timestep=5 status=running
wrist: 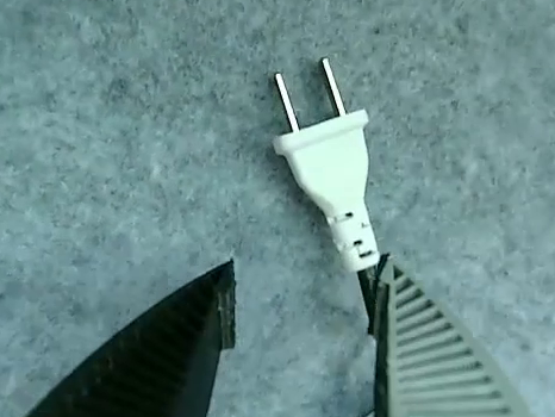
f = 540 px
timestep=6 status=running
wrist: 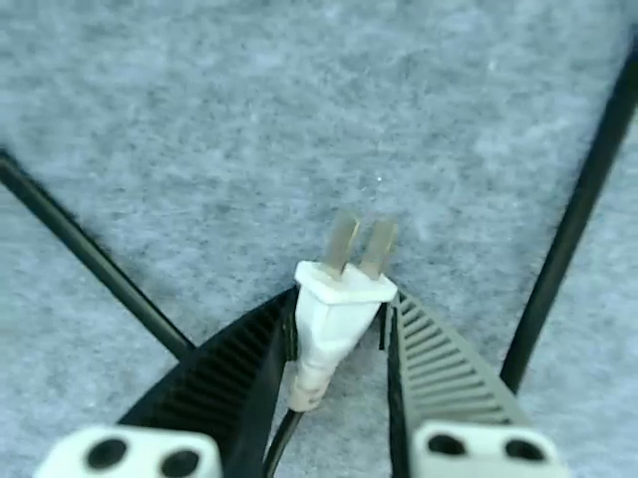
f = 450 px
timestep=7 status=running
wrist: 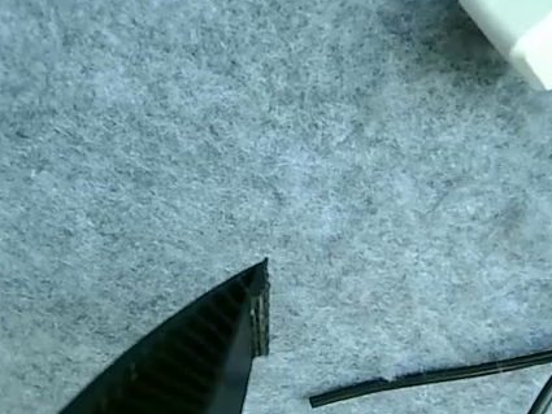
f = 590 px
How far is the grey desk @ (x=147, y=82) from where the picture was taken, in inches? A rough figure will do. Approx. 6 in.
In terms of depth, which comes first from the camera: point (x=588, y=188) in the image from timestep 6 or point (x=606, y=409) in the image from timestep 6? Point (x=588, y=188) in the image from timestep 6.
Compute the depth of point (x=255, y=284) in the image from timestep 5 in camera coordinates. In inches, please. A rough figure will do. Approx. 6 in.
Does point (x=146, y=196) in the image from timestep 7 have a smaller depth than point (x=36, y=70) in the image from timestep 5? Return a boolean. False
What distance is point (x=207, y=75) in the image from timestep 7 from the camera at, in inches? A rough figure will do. Approx. 6 in.
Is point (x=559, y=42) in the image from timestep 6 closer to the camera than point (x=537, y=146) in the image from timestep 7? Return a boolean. True
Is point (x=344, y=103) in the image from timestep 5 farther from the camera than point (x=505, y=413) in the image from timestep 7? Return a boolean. False
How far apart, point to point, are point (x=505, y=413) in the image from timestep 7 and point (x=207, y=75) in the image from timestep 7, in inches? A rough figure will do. Approx. 6 in.
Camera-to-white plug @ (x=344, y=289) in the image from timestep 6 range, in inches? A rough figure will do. Approx. 4 in.
